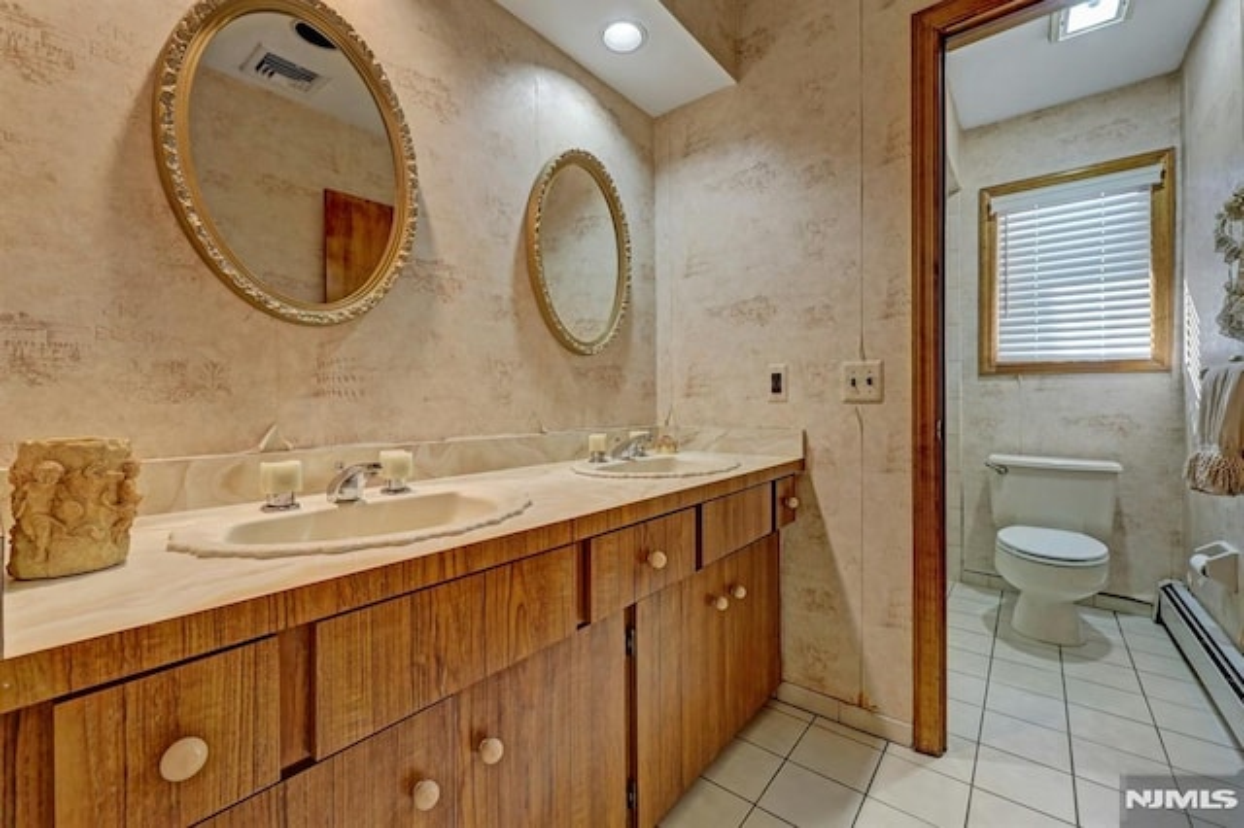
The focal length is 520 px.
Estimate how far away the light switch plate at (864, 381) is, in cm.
158.1
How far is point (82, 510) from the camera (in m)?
0.618
